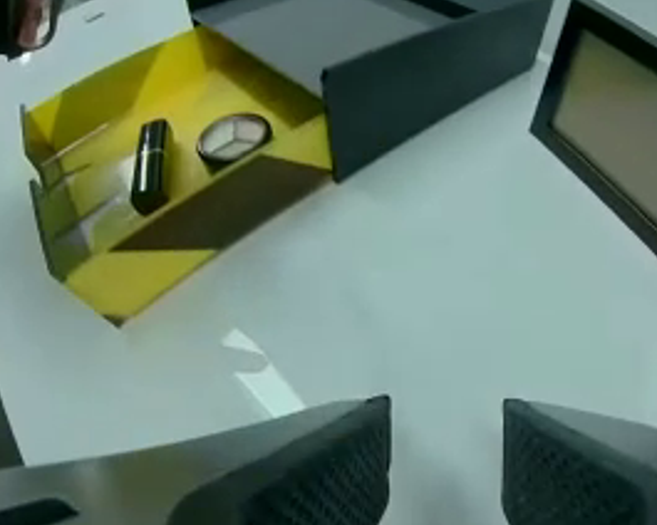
What's the depth of point [635, 276] in this frame?
=> Around 17.4 cm.
If you measured from the camera, would point [593, 442] or the dark lipstick near [152, 164] be closer?
=> Point [593, 442].
how far away is the compact near [231, 137] from the camera in this shot
=> Around 24.6 cm.
Which of these two is further from the camera: point [613, 290], point [561, 18]?
=> Point [561, 18].
What's the camera's distance to point [189, 95]?
=> Around 31.2 cm.
distance camera point [395, 345]
=> Around 18.0 cm.
